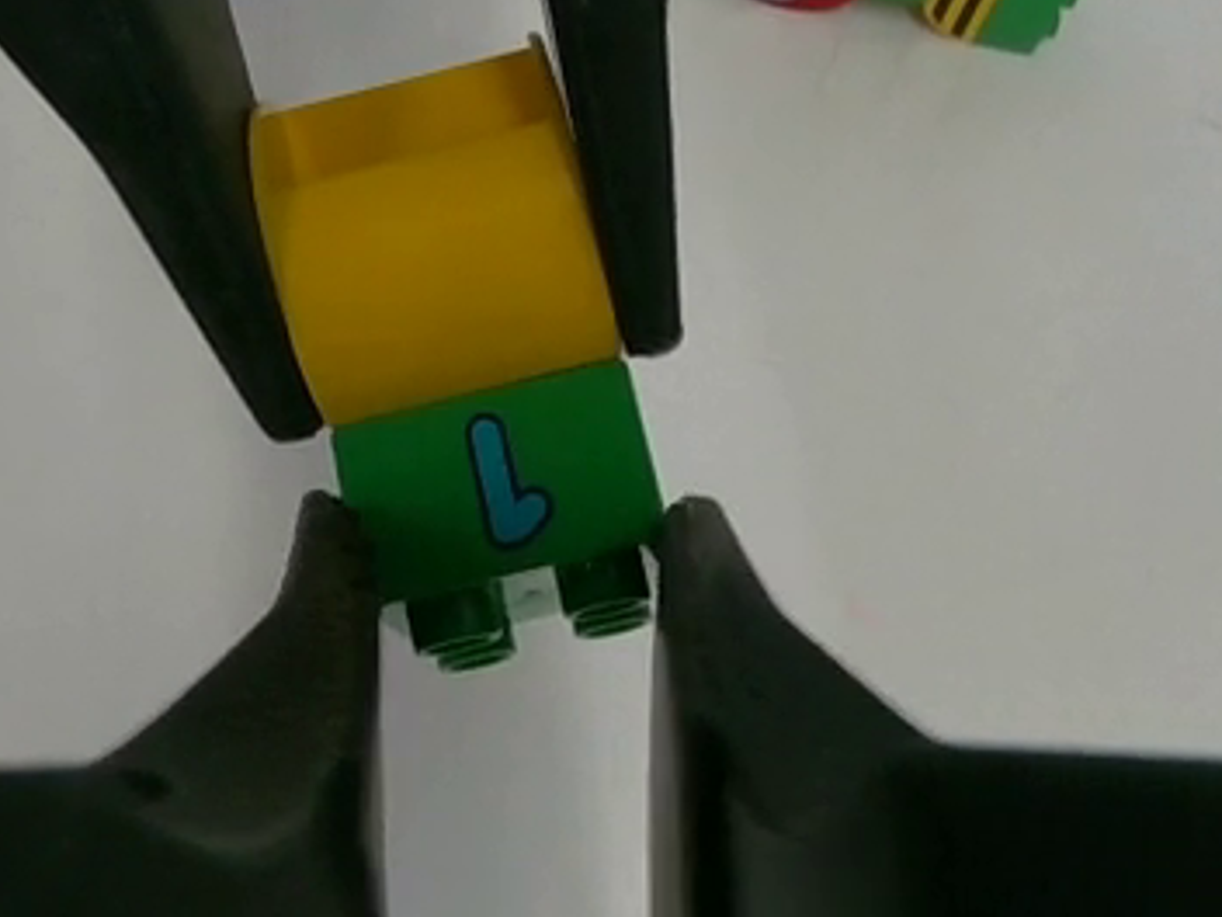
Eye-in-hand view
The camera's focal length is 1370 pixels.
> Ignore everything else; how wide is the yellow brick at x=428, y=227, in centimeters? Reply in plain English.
To fit around the yellow brick at x=428, y=227, the fingers should spread 3.1 cm.
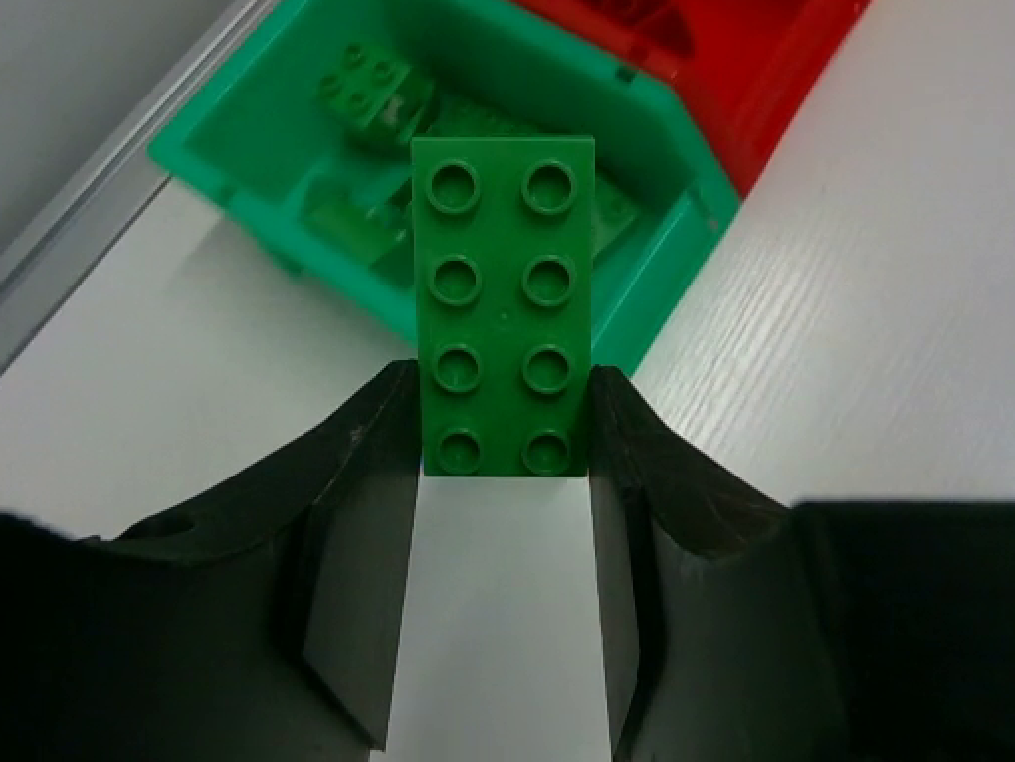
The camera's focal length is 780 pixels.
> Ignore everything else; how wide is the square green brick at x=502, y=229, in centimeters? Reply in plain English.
To fit around the square green brick at x=502, y=229, the fingers should spread 3.0 cm.
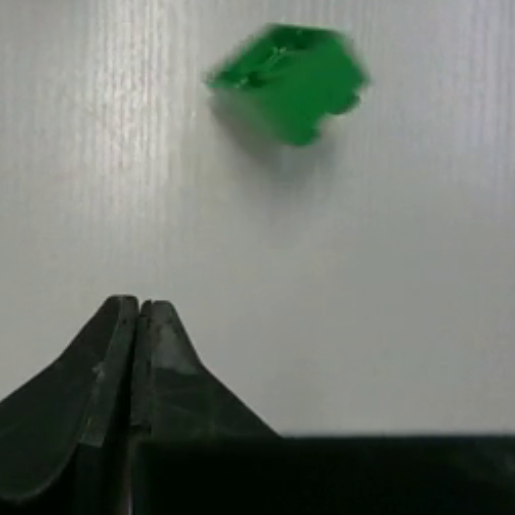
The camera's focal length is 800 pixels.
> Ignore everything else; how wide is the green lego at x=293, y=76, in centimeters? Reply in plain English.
To fit around the green lego at x=293, y=76, the fingers should spread 4.3 cm.
